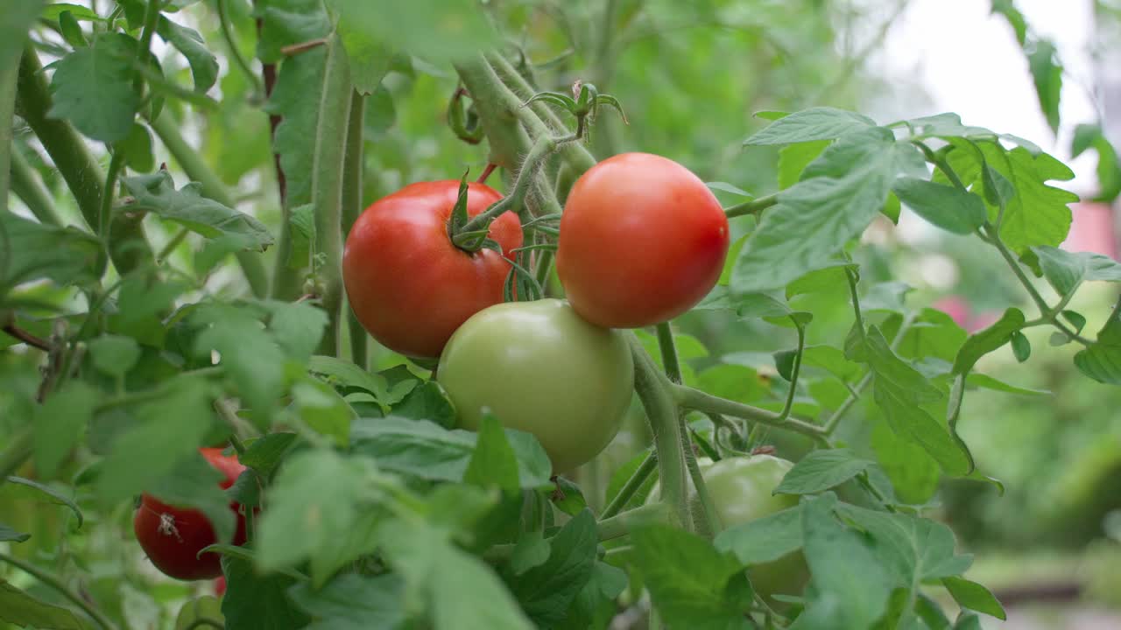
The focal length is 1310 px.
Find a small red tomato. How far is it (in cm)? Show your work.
Location: (424, 267)
Endpoints: (368, 330), (491, 188)
Span in the image = sqrt((491 - 368)^2 + (330 - 188)^2) = 188 px
Actual span ≈ 7.0 cm
Depth = focal length * actual span / span in the image = 1310 * 7.0 / 188 = 48.8 cm
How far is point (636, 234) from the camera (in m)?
0.437
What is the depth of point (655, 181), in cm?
44.2
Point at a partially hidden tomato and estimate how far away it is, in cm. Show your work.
Location: (541, 375)
Endpoints: (447, 342), (627, 407)
Span in the image = sqrt((627 - 447)^2 + (407 - 342)^2) = 191 px
Actual span ≈ 6.6 cm
Depth = focal length * actual span / span in the image = 1310 * 6.6 / 191 = 45.3 cm
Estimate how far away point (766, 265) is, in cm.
37.5
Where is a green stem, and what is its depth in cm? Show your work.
Location: (332, 187)
Endpoints: (327, 355), (334, 35)
Span in the image = sqrt((334 - 327)^2 + (355 - 35)^2) = 320 px
Actual span ≈ 13.3 cm
Depth = focal length * actual span / span in the image = 1310 * 13.3 / 320 = 54.4 cm
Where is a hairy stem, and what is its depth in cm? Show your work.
Location: (355, 212)
Endpoints: (352, 93), (361, 367)
Span in the image = sqrt((361 - 352)^2 + (367 - 93)^2) = 274 px
Actual span ≈ 12.6 cm
Depth = focal length * actual span / span in the image = 1310 * 12.6 / 274 = 60.2 cm
